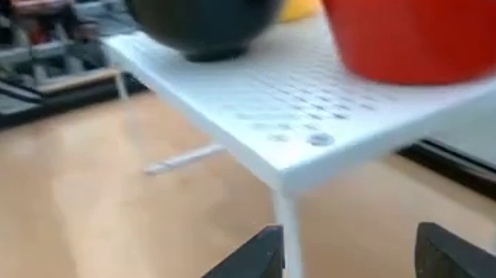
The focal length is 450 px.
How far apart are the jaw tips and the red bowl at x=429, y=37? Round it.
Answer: 0.13m.
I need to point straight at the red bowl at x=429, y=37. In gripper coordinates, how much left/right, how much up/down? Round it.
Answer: Right 0.05m / up 0.04m.
